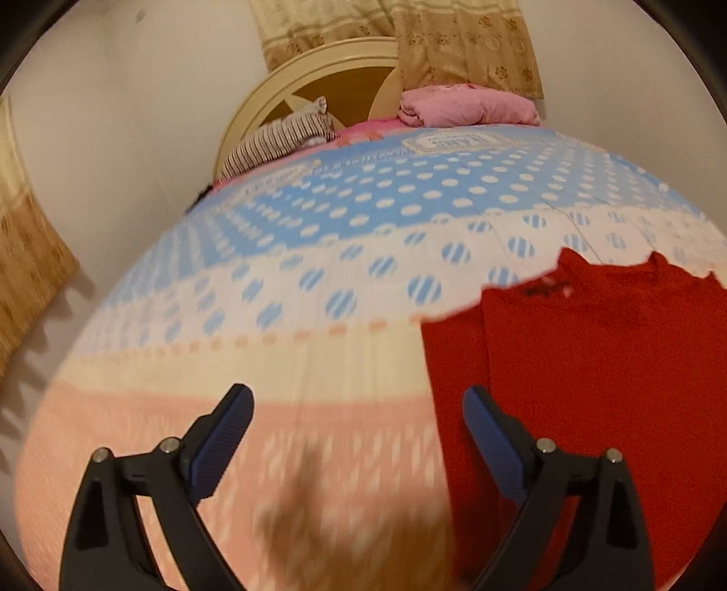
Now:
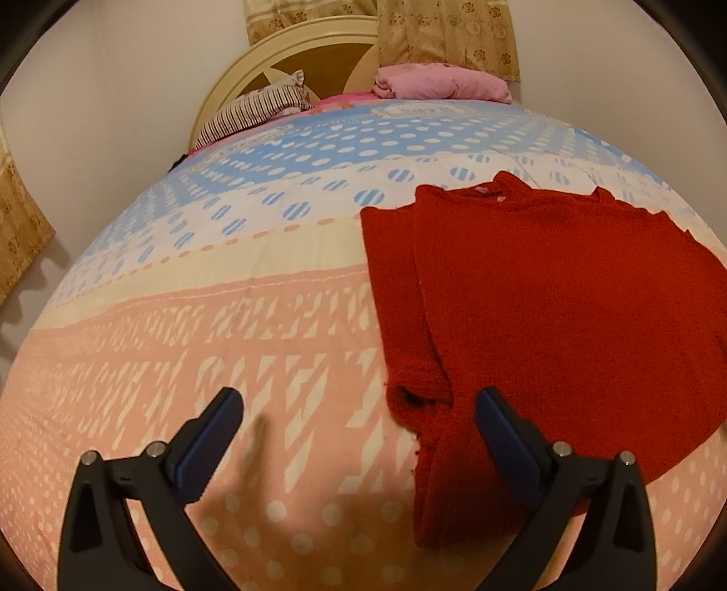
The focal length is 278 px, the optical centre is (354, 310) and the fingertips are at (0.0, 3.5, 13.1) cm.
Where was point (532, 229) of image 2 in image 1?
[605, 338]
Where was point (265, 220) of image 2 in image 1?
[306, 313]
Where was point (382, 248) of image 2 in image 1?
[446, 367]
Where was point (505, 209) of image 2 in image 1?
[576, 312]
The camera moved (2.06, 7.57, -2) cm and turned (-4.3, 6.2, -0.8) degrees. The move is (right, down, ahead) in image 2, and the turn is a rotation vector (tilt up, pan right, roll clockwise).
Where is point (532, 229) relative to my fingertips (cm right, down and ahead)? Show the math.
Same point in image 1: (605, 338)
Lens distortion: too large to triangulate
Depth ≈ 16.7 cm
Right of the camera ≈ 13.0 cm
Down from the camera ≈ -5.9 cm
From the fingertips = (right, down, depth) - fingertips = (13.0, -5.9, 16.7) - (0.0, 3.5, 13.1) = (13.0, -9.4, 3.6) cm
Is that point where the fingertips would close? no
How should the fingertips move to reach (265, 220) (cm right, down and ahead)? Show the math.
Same point in image 1: (306, 313)
Lens distortion: too large to triangulate
Depth ≈ 26.6 cm
Right of the camera ≈ -9.2 cm
Down from the camera ≈ -9.3 cm
From the fingertips = (right, down, depth) - fingertips = (-9.2, -9.3, 26.6) - (0.0, 3.5, 13.1) = (-9.2, -12.8, 13.5) cm
Is that point where the fingertips would close? no
